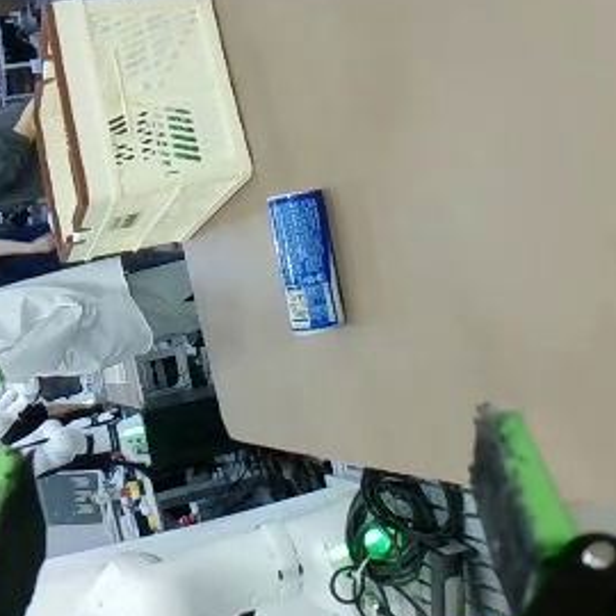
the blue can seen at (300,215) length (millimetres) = 130
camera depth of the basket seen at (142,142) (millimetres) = 916
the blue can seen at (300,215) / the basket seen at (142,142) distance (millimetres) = 241
